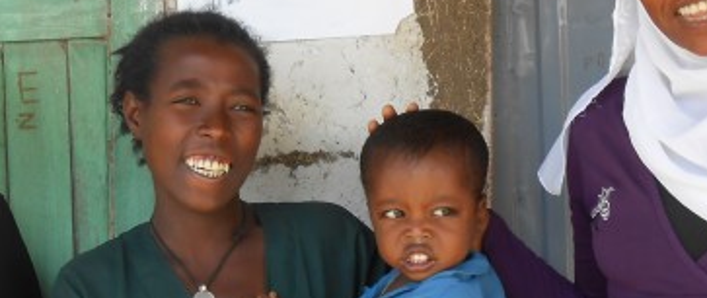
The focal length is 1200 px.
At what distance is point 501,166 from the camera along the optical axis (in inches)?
106

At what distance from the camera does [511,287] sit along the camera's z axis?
226 cm

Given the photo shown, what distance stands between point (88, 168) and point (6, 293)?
510mm

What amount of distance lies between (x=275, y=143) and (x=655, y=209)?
1.02 m

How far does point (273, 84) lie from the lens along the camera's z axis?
2682 mm

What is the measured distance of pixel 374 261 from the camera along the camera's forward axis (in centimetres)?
221

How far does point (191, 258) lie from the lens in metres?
2.10

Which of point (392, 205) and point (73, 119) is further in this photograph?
point (73, 119)

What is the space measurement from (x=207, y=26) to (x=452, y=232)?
59 centimetres

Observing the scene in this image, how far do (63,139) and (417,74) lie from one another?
33.0 inches

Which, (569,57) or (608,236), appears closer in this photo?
(608,236)

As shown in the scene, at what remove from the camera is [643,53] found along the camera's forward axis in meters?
2.06

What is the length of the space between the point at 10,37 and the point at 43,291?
0.59 metres

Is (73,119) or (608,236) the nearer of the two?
(608,236)

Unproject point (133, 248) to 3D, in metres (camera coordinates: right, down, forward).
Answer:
(-0.39, 0.17, 2.09)

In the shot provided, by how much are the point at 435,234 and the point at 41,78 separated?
1183 mm

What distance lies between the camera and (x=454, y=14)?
262 centimetres

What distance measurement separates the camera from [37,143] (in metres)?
2.78

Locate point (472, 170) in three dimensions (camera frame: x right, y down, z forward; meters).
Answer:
(0.20, 0.04, 2.05)

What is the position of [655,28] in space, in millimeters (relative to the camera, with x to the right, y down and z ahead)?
(499, -200, 2025)

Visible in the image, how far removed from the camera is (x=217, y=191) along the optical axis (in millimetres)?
2051
